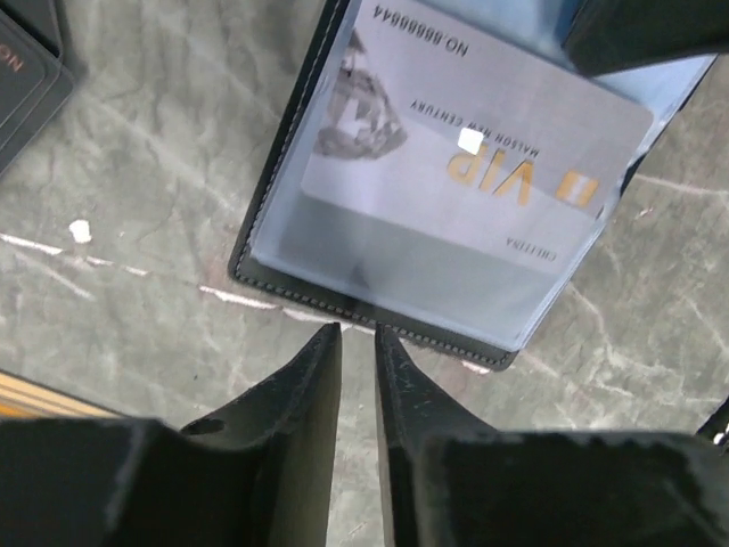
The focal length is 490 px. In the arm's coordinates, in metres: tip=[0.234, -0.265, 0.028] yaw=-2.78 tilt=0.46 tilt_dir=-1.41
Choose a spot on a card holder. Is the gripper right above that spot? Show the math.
Card holder: at (444, 262)
Going straight down, the gripper lands at: (356, 319)
Error right in the picture: about 0.027 m
Error up in the picture: about 0.020 m
Picture right, in the arm's axes = (cos(yaw), sin(yaw)) = (cos(-2.78), sin(-2.78)) = (-0.935, -0.354)
Picture up, in the arm's axes = (-sin(yaw), cos(yaw)) = (0.354, -0.935)
Move = error right * picture right + error up * picture up = 0.027 * (-0.935, -0.354) + 0.020 * (0.354, -0.935) = (-0.018, -0.028) m
Goal = tip + move = (0.234, -0.265) + (-0.018, -0.028) = (0.216, -0.293) m
Distance to move = sqrt((-0.018)^2 + (-0.028)^2) = 0.033 m
Lined up (within 0.02 m)? 0.033 >= 0.02, so no
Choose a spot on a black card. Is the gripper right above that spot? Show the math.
Black card: at (48, 42)
Going straight down, the gripper lands at: (356, 319)
Error right in the picture: about -0.075 m
Error up in the picture: about 0.080 m
Picture right, in the arm's axes = (cos(yaw), sin(yaw)) = (cos(-2.78), sin(-2.78)) = (-0.935, -0.354)
Picture up, in the arm's axes = (-sin(yaw), cos(yaw)) = (0.354, -0.935)
Move = error right * picture right + error up * picture up = -0.075 * (-0.935, -0.354) + 0.080 * (0.354, -0.935) = (0.098, -0.048) m
Goal = tip + move = (0.234, -0.265) + (0.098, -0.048) = (0.332, -0.313) m
Distance to move = sqrt(0.098^2 + (-0.048)^2) = 0.109 m
Lined up (within 0.02 m)? 0.109 >= 0.02, so no
